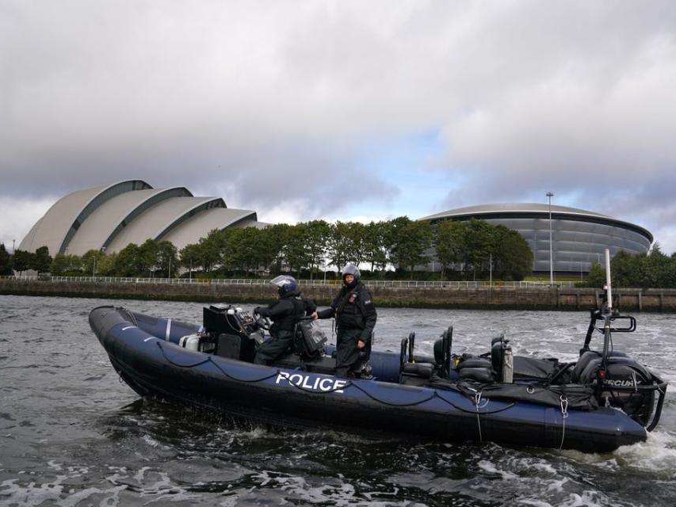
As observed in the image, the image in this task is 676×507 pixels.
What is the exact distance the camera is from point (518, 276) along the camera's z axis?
7358 cm

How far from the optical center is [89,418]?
8797mm

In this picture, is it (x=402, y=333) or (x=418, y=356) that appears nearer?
(x=418, y=356)

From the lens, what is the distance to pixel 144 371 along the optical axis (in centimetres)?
889

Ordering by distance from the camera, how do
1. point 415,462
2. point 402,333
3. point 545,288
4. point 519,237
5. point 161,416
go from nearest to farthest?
point 415,462 → point 161,416 → point 402,333 → point 545,288 → point 519,237

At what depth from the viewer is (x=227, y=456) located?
283 inches

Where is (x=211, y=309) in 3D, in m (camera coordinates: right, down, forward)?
(-2.03, 0.90, 8.95)

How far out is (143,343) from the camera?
9.02 meters

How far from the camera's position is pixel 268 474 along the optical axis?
662cm

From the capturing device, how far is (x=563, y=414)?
22.8ft

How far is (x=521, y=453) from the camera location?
283 inches

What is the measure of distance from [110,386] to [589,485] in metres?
8.80

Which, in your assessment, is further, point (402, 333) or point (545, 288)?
point (545, 288)

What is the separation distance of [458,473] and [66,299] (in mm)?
55456

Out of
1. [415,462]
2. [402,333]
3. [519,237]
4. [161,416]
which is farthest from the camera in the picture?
[519,237]

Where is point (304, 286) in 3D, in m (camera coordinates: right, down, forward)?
(-3.35, 3.33, 56.19)

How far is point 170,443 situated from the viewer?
25.2ft

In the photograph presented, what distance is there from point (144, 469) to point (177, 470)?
39cm

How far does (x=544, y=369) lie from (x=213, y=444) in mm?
5240

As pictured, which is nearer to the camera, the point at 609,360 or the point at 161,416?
the point at 609,360

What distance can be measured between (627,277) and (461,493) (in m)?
60.2

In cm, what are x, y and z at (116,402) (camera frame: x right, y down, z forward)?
(-388, 262, 981)

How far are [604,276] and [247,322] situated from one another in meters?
59.1
